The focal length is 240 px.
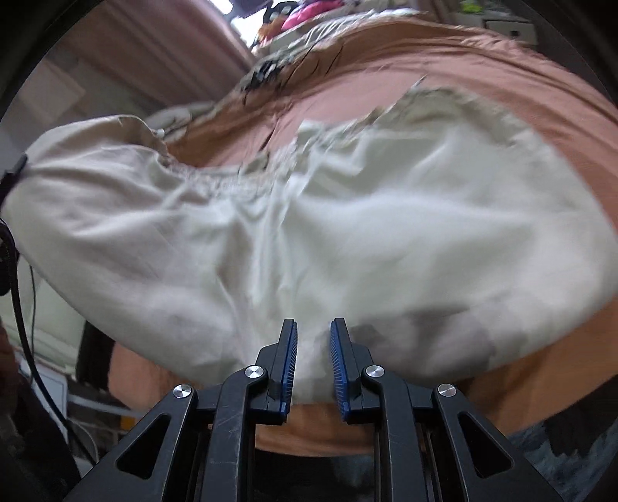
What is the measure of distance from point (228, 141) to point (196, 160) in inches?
6.99

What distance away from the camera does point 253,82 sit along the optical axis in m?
0.714

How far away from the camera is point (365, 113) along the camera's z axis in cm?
36.8

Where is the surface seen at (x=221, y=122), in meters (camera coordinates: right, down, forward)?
(-0.350, -0.567, 0.774)

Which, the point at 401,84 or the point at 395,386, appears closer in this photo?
the point at 395,386

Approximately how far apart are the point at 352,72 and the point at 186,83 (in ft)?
4.699

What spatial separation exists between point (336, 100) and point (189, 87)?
1.498m

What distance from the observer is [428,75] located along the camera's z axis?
331 millimetres

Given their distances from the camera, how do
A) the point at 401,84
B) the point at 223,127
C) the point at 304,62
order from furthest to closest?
the point at 223,127 > the point at 304,62 > the point at 401,84

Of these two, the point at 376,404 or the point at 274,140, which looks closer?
the point at 376,404

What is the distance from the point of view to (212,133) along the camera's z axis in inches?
30.41

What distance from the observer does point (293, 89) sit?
0.638 meters

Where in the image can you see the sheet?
(483, 70)

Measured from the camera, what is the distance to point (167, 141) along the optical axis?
3.107ft

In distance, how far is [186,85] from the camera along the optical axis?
1.185m

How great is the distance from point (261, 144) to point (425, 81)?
0.415 m

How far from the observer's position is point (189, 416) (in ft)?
0.203

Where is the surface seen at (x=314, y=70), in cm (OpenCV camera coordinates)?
(1.3, -64.6, 59.7)
